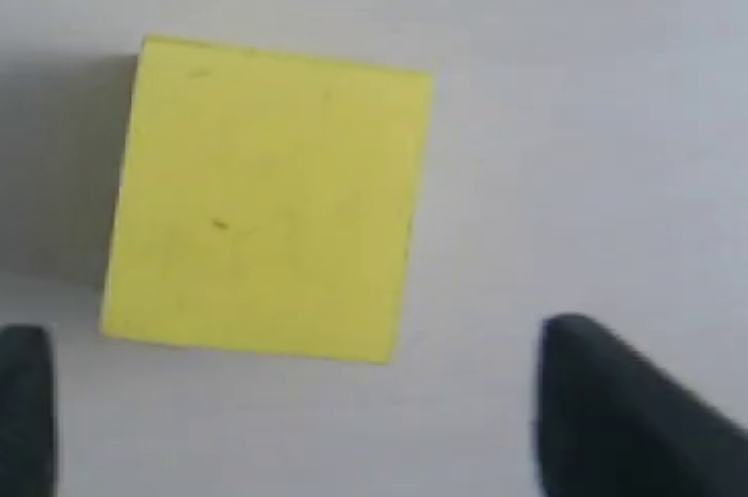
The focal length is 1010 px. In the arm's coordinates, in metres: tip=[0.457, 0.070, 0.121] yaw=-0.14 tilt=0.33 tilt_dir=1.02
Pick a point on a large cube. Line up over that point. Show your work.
Large cube: at (272, 165)
Spot straight below the gripper: (227, 257)
Offset right in the picture ≈ 0.009 m
Offset up in the picture ≈ 0.018 m
Picture right, in the arm's axes = (cos(yaw), sin(yaw)) = (cos(-0.14), sin(-0.14)) = (0.990, -0.140)
Picture up, in the arm's axes = (-sin(yaw), cos(yaw)) = (0.140, 0.990)
Move = offset right · picture right + offset up · picture up = 0.009 · (0.990, -0.140) + 0.018 · (0.140, 0.990) = (0.011, 0.017) m
New position = tip + move = (0.457, 0.070) + (0.011, 0.017) = (0.468, 0.087) m
Length of the move = √(0.011² + 0.017²) = 0.02025 m
Lined up already (within 0.02 m)? 0.02025 ≥ 0.02, so no
